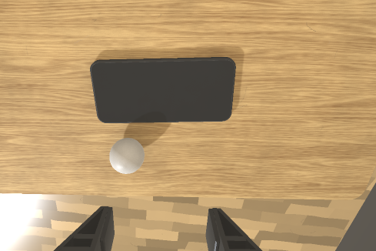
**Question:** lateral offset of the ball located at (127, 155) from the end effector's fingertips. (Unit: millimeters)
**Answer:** Probably 38 mm left.

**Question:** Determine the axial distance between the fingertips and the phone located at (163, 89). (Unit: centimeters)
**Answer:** Roughly 16.1 cm.

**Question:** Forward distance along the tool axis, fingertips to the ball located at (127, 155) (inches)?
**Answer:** The ball located at (127, 155) is 5.4 in ahead.

